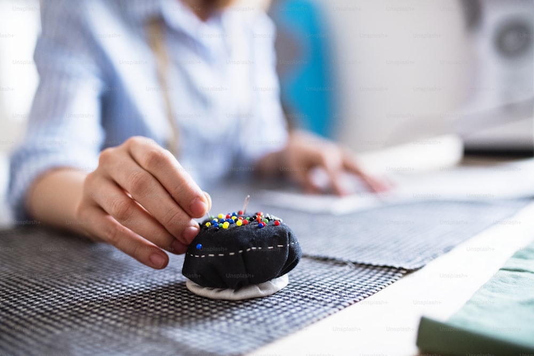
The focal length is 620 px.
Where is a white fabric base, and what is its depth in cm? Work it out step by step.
Location: (241, 291)
Edges: (187, 288), (287, 285)
Apparent size = √((287 - 187)² + (288 - 285)²) = 100 px
Actual size ≈ 7.5 cm
Depth = focal length × actual size / apparent size = 620 × 7.5 / 100 = 46.5 cm
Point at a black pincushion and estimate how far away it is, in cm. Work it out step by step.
Location: (241, 251)
Edges: (184, 261), (297, 242)
Apparent size = √((297 - 184)² + (261 - 242)²) = 115 px
Actual size ≈ 8.5 cm
Depth = focal length × actual size / apparent size = 620 × 8.5 / 115 = 45.8 cm
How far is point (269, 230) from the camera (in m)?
0.471
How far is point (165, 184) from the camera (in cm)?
50.5
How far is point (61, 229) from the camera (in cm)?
68.8
